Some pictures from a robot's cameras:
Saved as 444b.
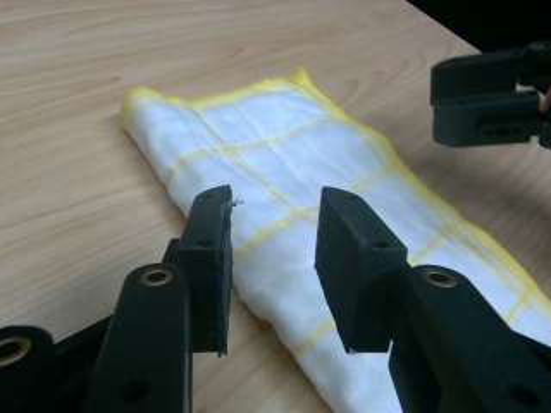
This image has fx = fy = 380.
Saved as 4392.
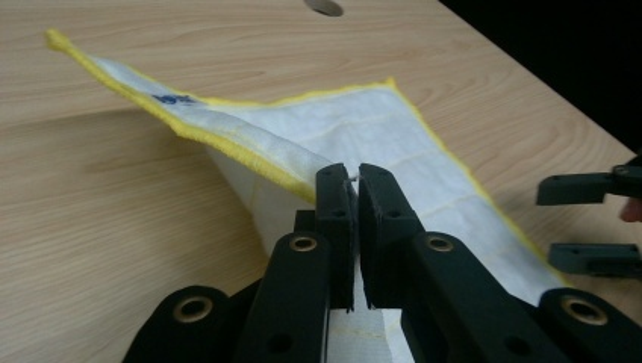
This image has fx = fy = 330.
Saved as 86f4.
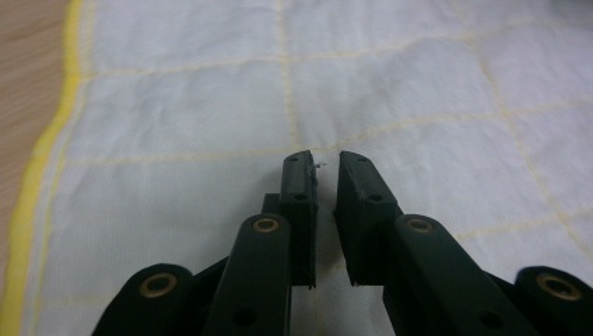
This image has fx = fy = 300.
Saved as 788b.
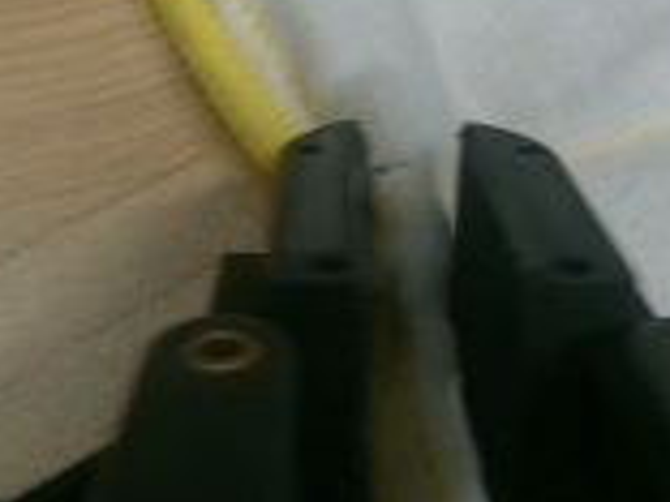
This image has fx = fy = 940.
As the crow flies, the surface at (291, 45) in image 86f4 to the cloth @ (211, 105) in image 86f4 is 5 centimeters.
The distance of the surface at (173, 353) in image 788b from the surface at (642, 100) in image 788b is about 8 centimeters.
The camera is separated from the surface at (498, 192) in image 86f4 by 12 centimeters.
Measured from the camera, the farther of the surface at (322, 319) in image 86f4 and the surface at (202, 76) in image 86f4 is the surface at (202, 76) in image 86f4.
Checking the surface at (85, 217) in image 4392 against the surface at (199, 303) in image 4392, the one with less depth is the surface at (199, 303) in image 4392.
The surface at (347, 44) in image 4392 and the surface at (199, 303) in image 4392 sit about 34 centimeters from each other.
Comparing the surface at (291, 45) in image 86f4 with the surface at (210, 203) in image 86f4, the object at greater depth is the surface at (291, 45) in image 86f4.
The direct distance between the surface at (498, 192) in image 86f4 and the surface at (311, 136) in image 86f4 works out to 8 centimeters.
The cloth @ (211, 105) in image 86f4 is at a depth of 13 centimeters.
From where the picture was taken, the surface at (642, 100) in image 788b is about 12 centimeters away.
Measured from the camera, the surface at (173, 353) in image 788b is 7 centimeters away.
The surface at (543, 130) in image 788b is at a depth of 12 centimeters.
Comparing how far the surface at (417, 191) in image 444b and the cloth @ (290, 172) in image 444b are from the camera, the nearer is the cloth @ (290, 172) in image 444b.
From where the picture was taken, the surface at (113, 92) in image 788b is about 12 centimeters away.
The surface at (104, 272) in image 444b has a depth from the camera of 14 centimeters.
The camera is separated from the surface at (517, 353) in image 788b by 8 centimeters.
